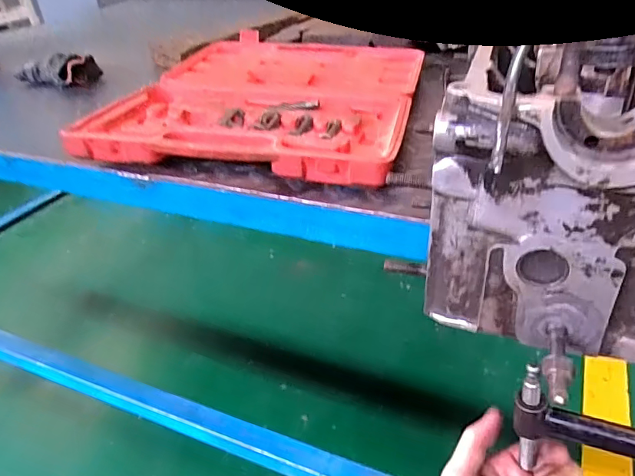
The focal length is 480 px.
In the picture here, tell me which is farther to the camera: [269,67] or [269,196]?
[269,67]

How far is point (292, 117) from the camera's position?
0.509 metres

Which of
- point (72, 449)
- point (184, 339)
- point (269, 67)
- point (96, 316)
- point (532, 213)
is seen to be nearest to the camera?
point (532, 213)

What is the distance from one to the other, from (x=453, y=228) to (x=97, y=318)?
57.95 inches

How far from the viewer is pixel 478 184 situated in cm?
22.6

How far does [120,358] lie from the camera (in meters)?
1.461

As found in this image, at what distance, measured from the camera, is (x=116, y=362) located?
1456 millimetres

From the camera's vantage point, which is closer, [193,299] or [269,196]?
[269,196]

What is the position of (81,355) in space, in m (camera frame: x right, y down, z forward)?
(-0.713, 0.352, 1.434)

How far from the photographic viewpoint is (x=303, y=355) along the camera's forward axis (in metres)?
1.182

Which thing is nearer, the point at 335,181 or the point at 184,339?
the point at 335,181

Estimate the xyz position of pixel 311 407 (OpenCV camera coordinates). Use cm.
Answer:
(-1.4, 36.9, 104.3)

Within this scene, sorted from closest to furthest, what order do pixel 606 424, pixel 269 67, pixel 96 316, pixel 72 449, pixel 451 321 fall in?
pixel 451 321 → pixel 606 424 → pixel 269 67 → pixel 72 449 → pixel 96 316

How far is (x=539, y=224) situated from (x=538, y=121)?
5.3 centimetres

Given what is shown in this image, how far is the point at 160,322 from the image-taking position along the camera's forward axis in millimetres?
1310

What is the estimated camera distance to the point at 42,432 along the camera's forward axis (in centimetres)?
105.5

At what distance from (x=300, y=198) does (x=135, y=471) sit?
827mm

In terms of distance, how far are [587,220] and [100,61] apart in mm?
889

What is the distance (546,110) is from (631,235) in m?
0.071

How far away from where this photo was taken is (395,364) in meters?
1.079

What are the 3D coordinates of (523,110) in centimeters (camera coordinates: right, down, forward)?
(8.2, -5.1, 19.2)

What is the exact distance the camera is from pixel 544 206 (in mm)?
218

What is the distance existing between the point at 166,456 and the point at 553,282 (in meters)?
0.957
